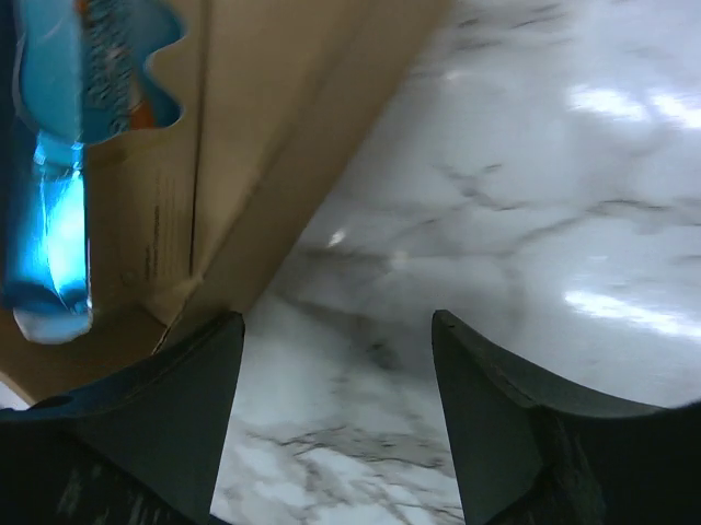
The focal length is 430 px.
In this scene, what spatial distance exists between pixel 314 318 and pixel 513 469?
104 millimetres

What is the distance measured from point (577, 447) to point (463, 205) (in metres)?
0.10

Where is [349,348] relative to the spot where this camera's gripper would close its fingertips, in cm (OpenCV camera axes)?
(0.5, 1.3, 1.9)

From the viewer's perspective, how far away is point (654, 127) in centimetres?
11.8

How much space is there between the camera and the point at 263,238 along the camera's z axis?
5.43 inches

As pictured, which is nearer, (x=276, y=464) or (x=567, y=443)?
(x=567, y=443)

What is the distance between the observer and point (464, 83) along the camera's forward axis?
130 mm

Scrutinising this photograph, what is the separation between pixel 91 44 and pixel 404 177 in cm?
9.4

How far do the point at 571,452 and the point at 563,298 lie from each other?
0.09 metres

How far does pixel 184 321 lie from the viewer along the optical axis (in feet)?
0.42

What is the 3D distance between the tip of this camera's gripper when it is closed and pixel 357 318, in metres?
0.02

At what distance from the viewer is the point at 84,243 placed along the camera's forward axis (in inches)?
4.22

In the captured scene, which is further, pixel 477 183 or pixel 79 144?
pixel 477 183

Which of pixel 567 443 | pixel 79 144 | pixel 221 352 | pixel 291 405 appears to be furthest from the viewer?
pixel 291 405

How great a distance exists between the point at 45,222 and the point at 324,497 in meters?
0.16

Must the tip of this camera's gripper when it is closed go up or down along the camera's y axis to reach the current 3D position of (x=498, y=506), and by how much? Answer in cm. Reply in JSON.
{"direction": "down", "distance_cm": 2.9}

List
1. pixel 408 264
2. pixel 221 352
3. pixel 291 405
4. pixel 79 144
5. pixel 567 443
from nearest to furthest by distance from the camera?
pixel 567 443 < pixel 79 144 < pixel 221 352 < pixel 408 264 < pixel 291 405

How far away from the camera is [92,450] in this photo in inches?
2.56

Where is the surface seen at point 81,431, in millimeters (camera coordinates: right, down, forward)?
(-40, 25, 63)

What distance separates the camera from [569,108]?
12.3cm

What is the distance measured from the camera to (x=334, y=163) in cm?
14.1

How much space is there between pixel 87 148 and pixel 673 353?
0.18m

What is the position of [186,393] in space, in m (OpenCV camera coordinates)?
(-0.039, 0.030, 0.100)

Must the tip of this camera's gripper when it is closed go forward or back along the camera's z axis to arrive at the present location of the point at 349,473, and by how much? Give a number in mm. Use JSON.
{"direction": "forward", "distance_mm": 35}

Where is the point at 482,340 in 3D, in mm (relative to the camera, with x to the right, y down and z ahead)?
(34, 20, 112)

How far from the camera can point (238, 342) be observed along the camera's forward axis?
5.69 inches

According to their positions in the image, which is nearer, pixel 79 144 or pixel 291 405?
pixel 79 144
